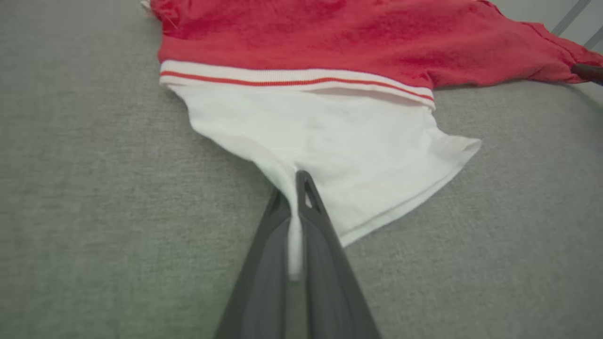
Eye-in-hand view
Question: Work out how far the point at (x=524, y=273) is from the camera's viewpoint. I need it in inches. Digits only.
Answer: 4.4

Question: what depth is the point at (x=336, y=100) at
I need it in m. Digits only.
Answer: 0.150

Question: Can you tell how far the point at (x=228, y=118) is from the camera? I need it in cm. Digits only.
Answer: 12.6

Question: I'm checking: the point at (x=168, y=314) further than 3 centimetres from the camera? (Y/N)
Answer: Y.

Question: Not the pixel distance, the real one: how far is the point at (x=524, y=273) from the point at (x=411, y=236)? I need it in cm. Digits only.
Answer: 6.3

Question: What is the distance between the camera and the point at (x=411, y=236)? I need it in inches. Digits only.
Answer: 4.4

